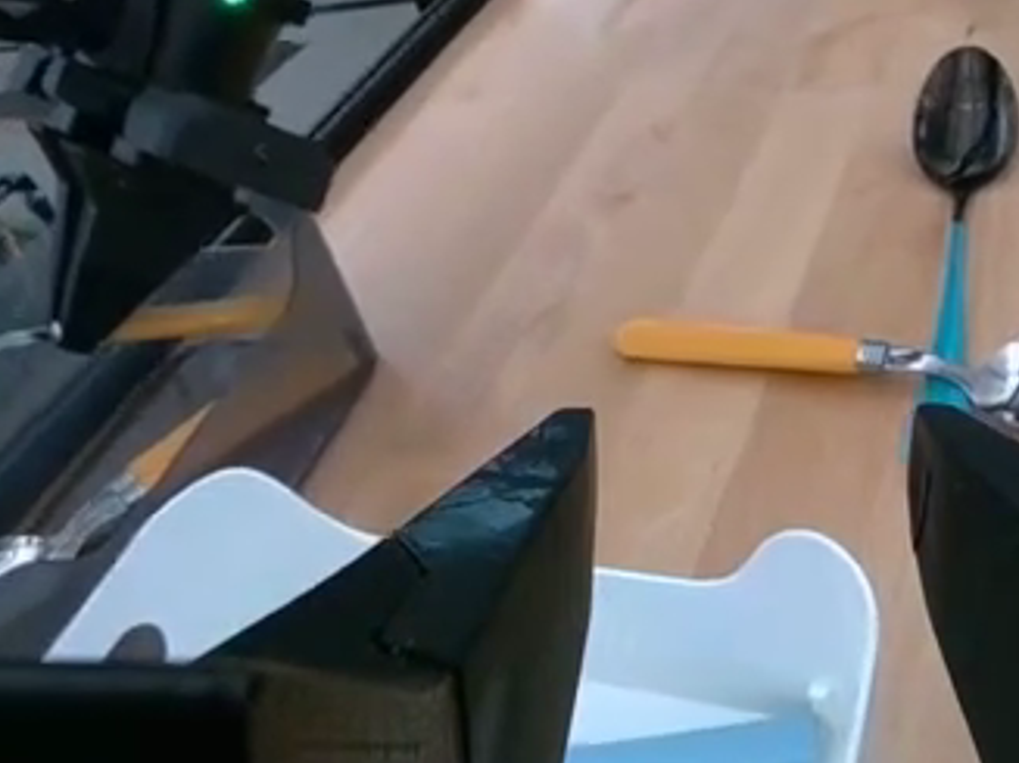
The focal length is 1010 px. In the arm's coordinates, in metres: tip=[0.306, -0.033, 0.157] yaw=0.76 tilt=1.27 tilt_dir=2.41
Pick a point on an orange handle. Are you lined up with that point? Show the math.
Orange handle: pixel (655, 341)
Spot straight below the gripper: below the picture
Error right in the picture ~ -0.048 m
Error up in the picture ~ 0.207 m
Picture right, in the arm's axes = (cos(yaw), sin(yaw)) = (cos(0.76), sin(0.76)) = (0.725, 0.689)
Picture up, in the arm's axes = (-sin(yaw), cos(yaw)) = (-0.689, 0.725)
Move = error right * picture right + error up * picture up = -0.048 * (0.725, 0.689) + 0.207 * (-0.689, 0.725) = (-0.177, 0.117) m
New position = tip + move = (0.306, -0.033) + (-0.177, 0.117) = (0.129, 0.084) m
Distance to move = sqrt((-0.177)**2 + 0.117**2) = 0.212 m
Lined up (within 0.02 m)? 0.212 >= 0.02, so no
